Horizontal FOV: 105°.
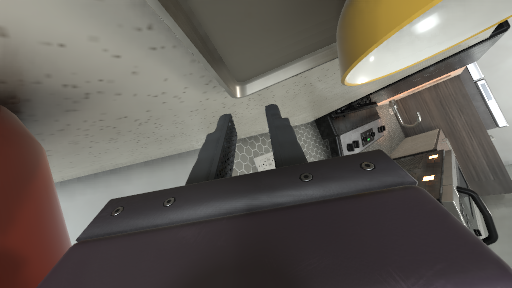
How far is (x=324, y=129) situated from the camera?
0.985m

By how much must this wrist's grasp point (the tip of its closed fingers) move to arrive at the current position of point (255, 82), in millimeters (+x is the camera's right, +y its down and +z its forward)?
(4, -55, 60)

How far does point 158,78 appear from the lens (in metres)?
0.171

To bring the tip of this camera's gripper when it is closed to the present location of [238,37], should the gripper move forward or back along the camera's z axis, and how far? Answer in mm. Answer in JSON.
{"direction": "back", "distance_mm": 28}

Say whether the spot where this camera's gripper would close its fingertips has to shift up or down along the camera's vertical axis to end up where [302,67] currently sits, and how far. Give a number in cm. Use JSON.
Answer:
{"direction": "up", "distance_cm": 7.1}

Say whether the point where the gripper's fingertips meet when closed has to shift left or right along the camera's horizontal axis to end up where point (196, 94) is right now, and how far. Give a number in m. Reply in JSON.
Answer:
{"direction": "left", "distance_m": 0.064}

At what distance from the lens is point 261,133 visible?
0.758 meters

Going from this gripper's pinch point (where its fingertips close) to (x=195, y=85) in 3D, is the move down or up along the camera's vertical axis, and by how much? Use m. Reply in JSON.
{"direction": "up", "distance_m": 0.040}

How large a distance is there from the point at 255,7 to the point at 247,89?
117 millimetres

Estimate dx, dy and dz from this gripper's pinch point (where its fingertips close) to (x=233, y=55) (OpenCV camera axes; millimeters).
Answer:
(-15, -58, -7)

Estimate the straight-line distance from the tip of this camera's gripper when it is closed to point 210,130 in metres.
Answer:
0.250

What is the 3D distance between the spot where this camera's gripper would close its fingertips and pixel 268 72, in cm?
8.8

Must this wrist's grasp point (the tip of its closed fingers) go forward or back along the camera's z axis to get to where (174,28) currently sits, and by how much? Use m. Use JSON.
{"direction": "back", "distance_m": 0.078}

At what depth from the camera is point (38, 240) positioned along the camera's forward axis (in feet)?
0.354

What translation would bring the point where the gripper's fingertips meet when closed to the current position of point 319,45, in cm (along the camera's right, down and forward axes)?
(7.6, -8.9, 3.7)

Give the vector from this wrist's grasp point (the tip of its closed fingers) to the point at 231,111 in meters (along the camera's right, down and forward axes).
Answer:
(-0.038, -0.035, 0.158)

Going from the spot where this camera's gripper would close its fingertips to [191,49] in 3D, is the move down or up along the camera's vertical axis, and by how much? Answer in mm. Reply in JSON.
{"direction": "up", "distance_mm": 40}

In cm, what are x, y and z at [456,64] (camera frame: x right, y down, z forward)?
(91.5, -36.3, 90.4)

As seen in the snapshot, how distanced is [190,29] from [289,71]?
0.146m

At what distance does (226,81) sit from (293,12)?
0.084 m
